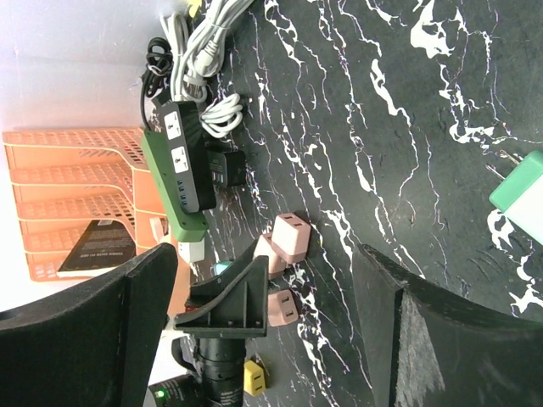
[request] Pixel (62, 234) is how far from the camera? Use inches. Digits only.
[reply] 34.2
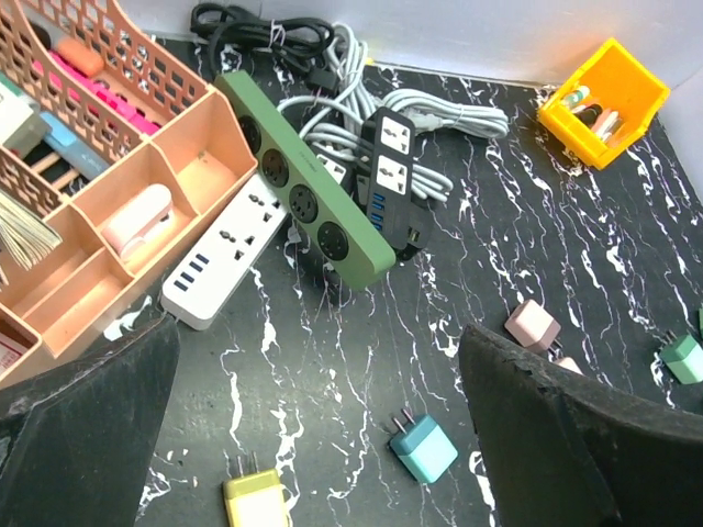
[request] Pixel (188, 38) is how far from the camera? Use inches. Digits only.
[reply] 21.4
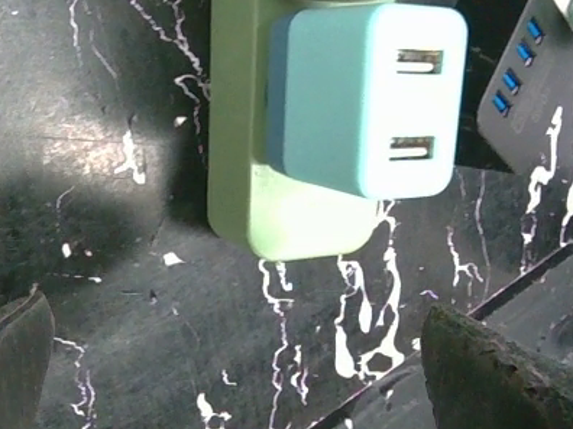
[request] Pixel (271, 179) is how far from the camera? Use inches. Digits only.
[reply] 6.8
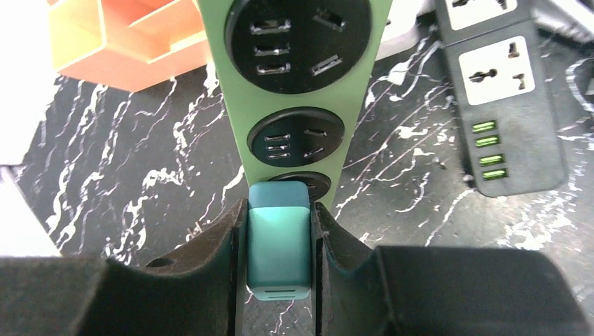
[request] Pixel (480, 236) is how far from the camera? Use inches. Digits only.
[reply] 8.8
